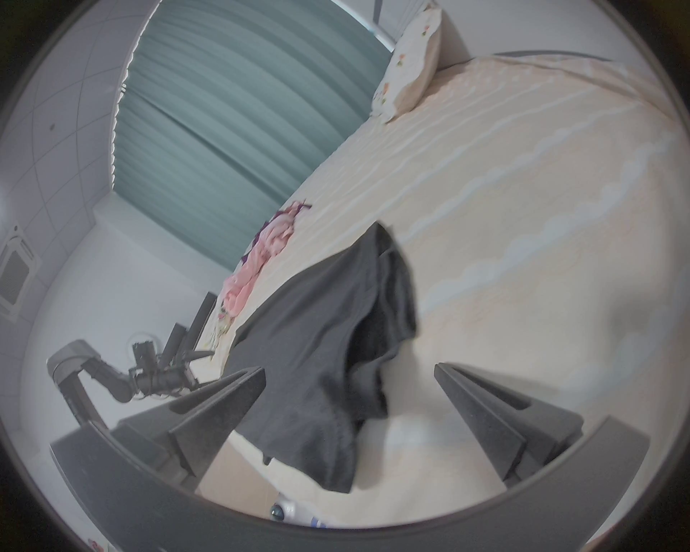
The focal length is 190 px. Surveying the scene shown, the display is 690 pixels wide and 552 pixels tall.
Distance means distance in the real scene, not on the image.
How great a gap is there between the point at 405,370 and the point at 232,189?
2.183 m

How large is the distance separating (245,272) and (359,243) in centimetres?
50.1

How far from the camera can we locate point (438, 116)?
0.263m

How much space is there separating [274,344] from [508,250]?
237 millimetres

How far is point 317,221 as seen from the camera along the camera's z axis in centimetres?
40.6

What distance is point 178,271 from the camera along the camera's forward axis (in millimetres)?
2136

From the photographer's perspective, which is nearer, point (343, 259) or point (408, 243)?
point (408, 243)

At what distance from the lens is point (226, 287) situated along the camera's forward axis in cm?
54.6

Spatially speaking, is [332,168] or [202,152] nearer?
[332,168]

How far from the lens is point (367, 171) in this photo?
1.140 feet

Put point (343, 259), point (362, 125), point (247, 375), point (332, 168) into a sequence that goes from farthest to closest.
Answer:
point (362, 125), point (332, 168), point (343, 259), point (247, 375)

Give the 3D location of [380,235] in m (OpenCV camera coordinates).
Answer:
(0.034, -0.039, 0.175)

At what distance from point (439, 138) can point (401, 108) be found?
1.132 ft

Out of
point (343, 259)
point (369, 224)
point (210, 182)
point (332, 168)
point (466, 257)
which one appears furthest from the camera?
point (210, 182)

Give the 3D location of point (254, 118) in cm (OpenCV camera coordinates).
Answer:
(-73.6, -130.4, 114.9)

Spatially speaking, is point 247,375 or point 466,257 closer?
point 247,375

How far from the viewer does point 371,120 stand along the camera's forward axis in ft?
2.511

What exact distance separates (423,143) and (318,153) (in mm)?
1468

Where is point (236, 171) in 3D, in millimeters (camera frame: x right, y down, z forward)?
(-1048, -1015, 1505)

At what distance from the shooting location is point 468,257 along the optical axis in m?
0.109

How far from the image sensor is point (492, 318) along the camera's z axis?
81 millimetres

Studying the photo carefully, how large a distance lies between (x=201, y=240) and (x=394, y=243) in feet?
9.754

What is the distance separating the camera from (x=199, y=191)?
5.417 feet
